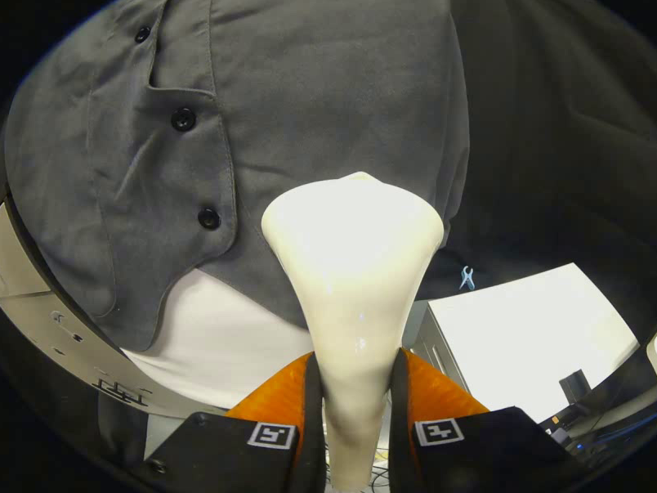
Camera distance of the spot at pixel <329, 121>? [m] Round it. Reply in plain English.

The spot at pixel <329, 121> sits 0.15 meters from the camera.

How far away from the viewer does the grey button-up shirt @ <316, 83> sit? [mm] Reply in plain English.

Looking through the camera, the grey button-up shirt @ <316, 83> is about 132 millimeters away.

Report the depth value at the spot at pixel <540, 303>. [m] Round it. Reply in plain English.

The estimated depth of the spot at pixel <540, 303> from the camera is 0.51 meters.

